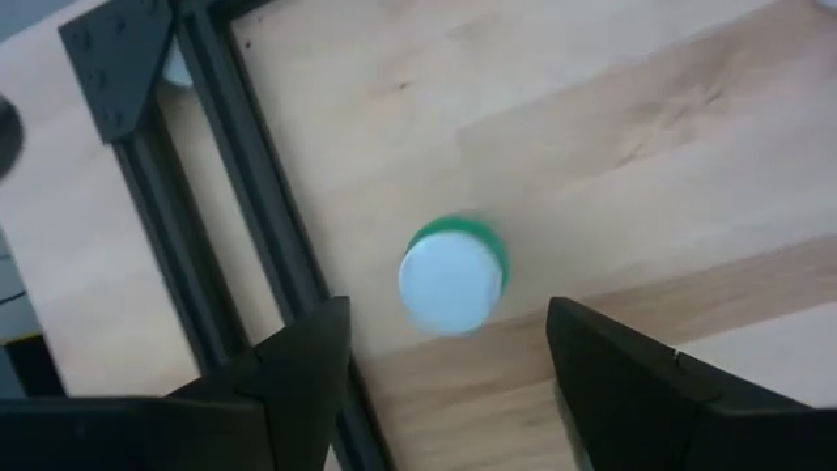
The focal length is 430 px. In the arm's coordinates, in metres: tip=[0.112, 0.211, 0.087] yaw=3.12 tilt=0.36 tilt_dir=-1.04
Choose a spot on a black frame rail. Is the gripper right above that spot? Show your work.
Black frame rail: pixel (118, 38)
Going straight down, the gripper lands at: (468, 299)
Offset right in the image ≈ -0.171 m
Offset up in the image ≈ 0.112 m
Image right, in the arm's axes = (cos(yaw), sin(yaw)) = (cos(3.12), sin(3.12)) = (-1.000, 0.022)
Image up, in the arm's axes = (-sin(yaw), cos(yaw)) = (-0.022, -1.000)
Move = offset right × image right + offset up × image up = -0.171 × (-1.000, 0.022) + 0.112 × (-0.022, -1.000) = (0.169, -0.116) m
Goal = tip + move = (0.112, 0.211) + (0.169, -0.116) = (0.281, 0.095) m
Distance to move = √(0.169² + (-0.116)²) = 0.205 m
Lined up (within 0.02 m)? 0.205 ≥ 0.02, so no
